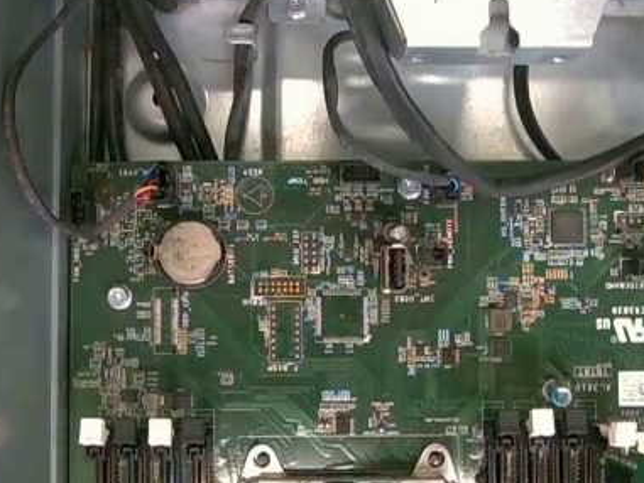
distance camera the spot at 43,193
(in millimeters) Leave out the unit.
203
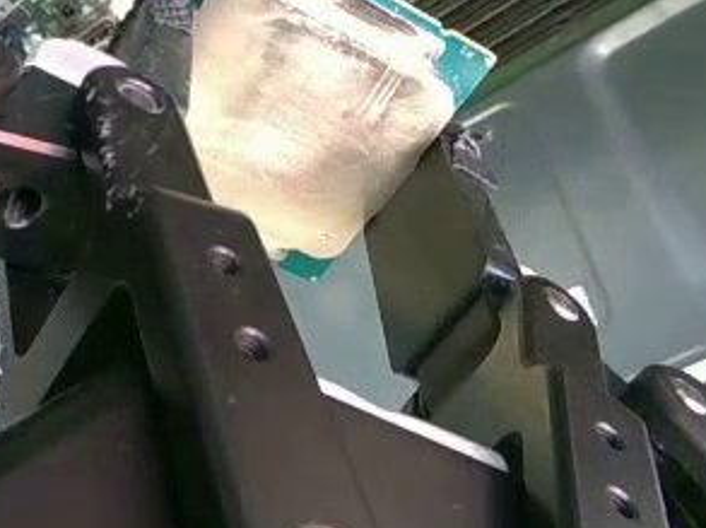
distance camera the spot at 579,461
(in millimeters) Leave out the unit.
93
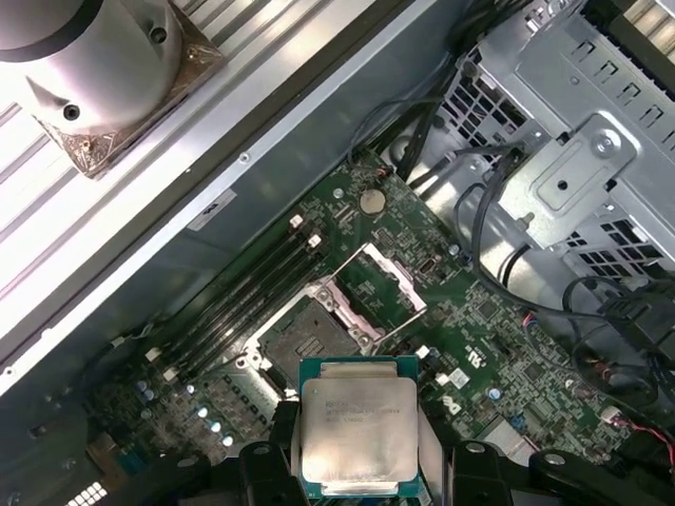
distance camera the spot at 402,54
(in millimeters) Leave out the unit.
243
